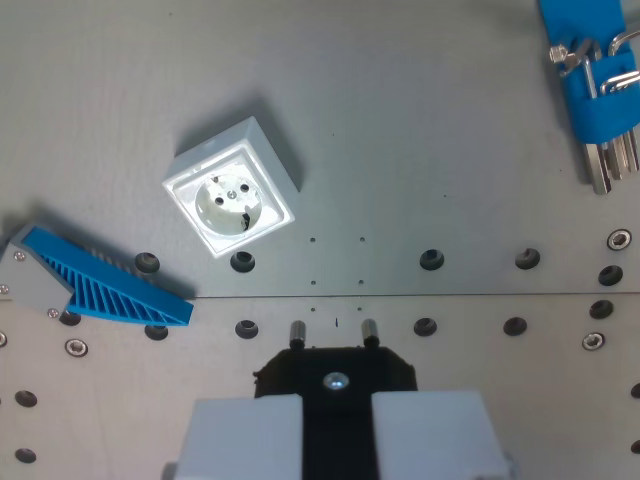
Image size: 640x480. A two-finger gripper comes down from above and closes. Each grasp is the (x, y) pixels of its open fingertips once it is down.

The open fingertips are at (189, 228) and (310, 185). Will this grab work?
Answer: Yes

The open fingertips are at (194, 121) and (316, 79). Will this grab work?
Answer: No

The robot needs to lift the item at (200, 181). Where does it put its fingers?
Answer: [[202, 124], [256, 241]]

